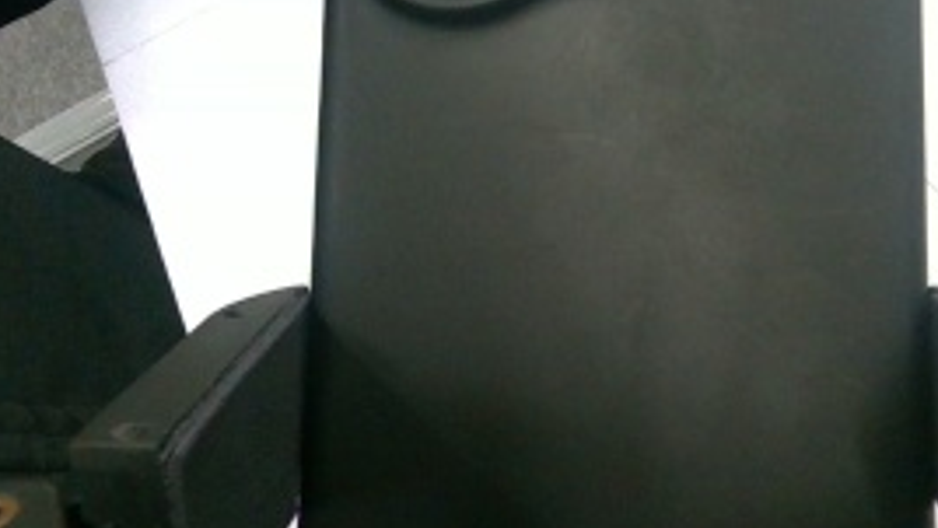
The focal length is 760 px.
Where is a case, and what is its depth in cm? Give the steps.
Position in the image: (614, 309)
Opposite edges: (316, 293), (922, 293)
Apparent span = 922 - 316 = 606 px
True span ~ 6.7 cm
Depth = focal length * true span / apparent span = 760 * 6.7 / 606 = 8.4 cm
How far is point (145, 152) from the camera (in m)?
0.268
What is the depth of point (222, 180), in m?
0.255
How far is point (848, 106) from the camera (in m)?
0.085
